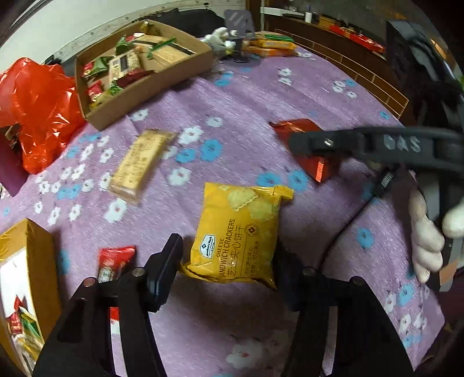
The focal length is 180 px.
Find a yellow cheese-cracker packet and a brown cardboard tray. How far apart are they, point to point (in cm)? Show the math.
Yellow cheese-cracker packet: pixel (238, 232), depth ≈ 10.4 cm
Brown cardboard tray: pixel (162, 84), depth ≈ 20.5 cm
Difference in the image plane ≈ 19.4 cm
Depth difference = 20.5 - 10.4 = 10.1 cm
Straight-line distance = √(difference in the image plane² + depth difference²) = √(19.4² + 10.1²) = 21.9 cm
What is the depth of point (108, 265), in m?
0.11
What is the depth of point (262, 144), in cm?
17.3
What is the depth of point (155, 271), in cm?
7.7
